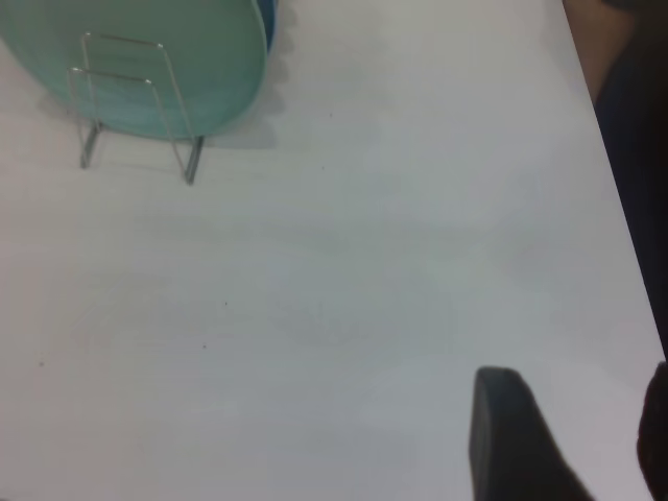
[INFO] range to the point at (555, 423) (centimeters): 44
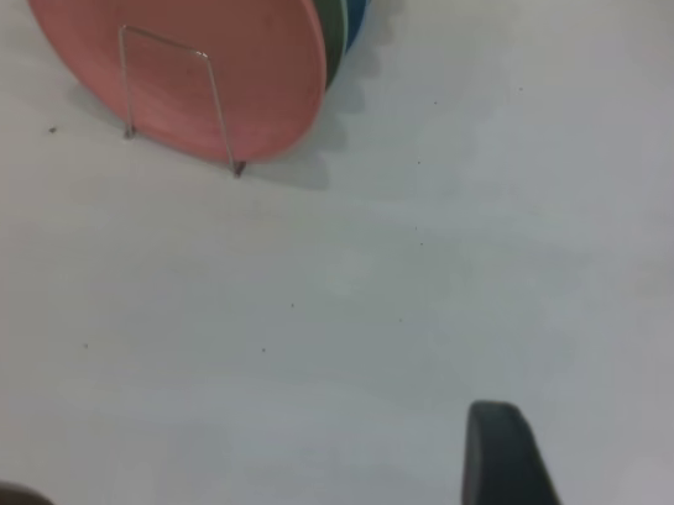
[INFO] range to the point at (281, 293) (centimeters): 48
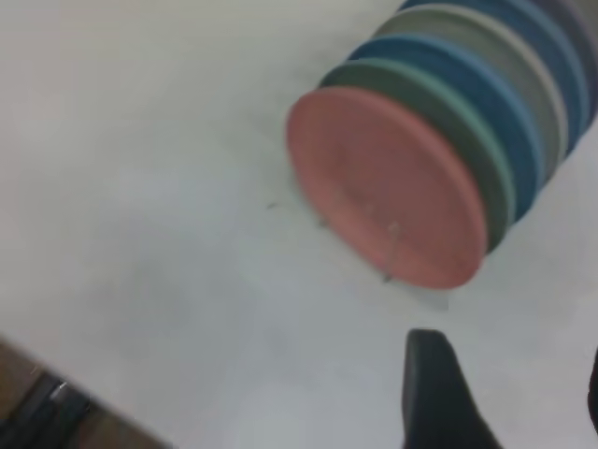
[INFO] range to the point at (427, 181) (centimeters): 42
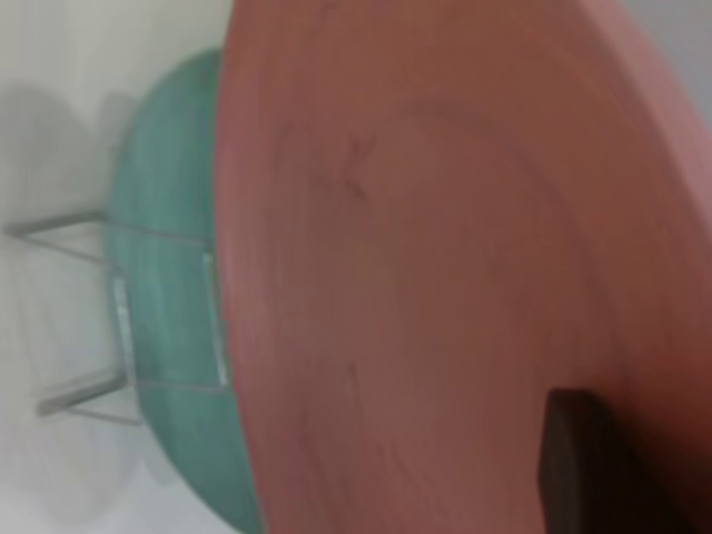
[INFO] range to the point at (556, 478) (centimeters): 11
